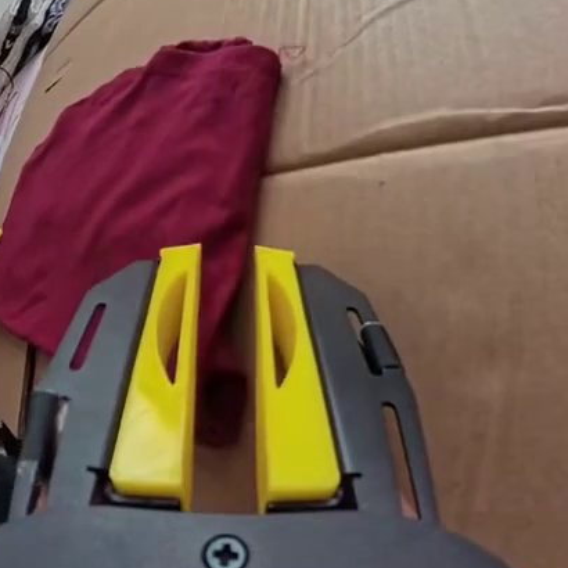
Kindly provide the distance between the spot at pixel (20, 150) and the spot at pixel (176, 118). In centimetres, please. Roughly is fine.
Looks like 90 cm.

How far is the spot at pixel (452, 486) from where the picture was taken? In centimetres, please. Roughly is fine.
Close to 20 cm.

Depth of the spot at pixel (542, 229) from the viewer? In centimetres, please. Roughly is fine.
It's 20 cm away.

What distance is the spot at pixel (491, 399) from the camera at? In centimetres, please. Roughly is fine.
Somewhere near 20 cm.

